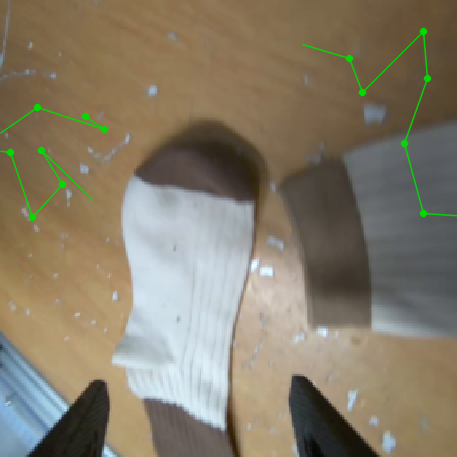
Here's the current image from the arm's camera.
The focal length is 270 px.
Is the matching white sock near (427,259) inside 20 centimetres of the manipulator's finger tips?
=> Yes.
